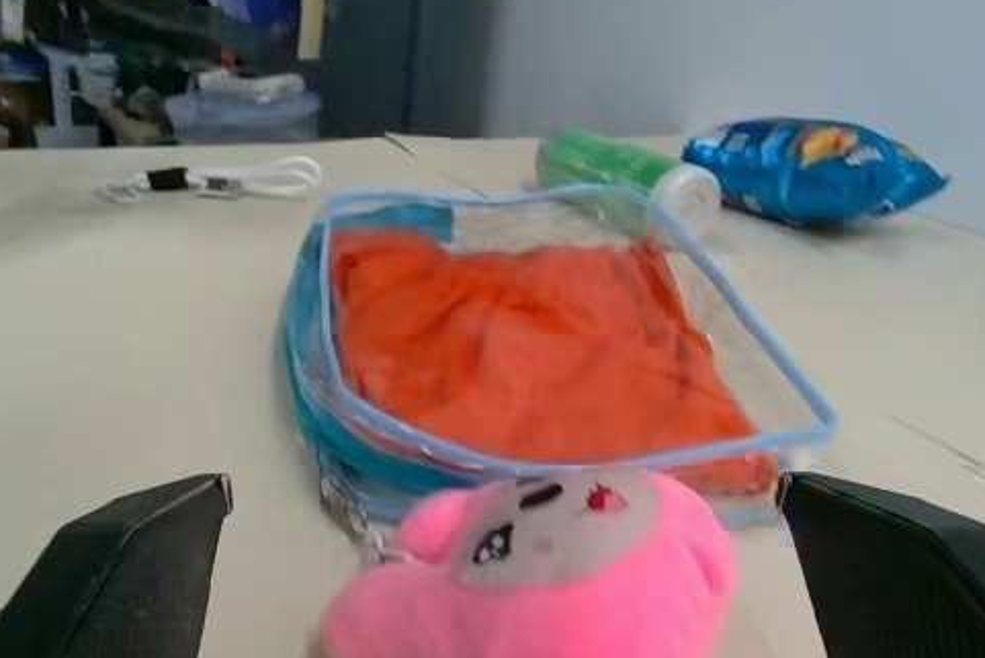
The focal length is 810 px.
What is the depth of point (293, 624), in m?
0.229
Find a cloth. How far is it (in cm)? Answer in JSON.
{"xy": [543, 355], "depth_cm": 33.5}
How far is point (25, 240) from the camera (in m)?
0.471
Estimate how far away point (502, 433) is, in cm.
29.1
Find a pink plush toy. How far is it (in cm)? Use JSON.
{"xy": [547, 622], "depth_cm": 17.0}
